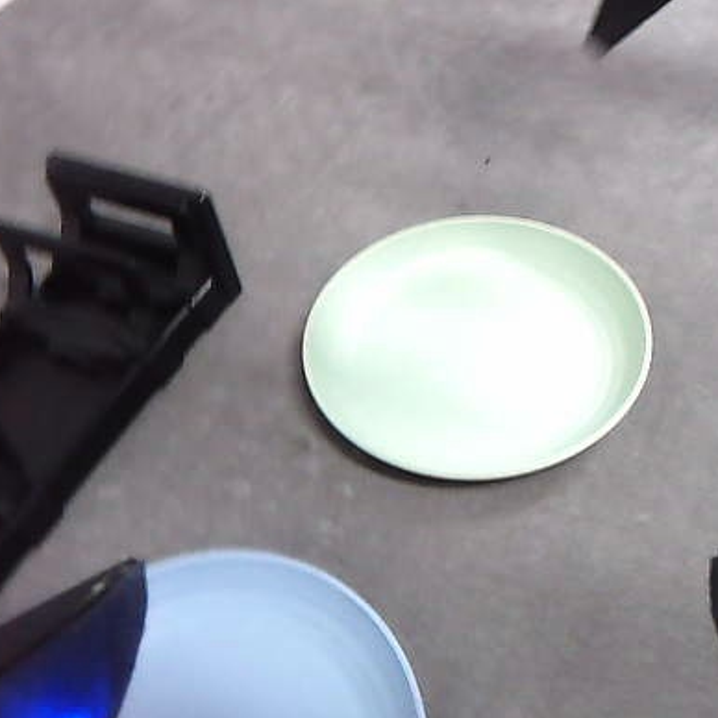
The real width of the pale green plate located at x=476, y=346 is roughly 200 mm.
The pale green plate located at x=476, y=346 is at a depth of 506 mm.
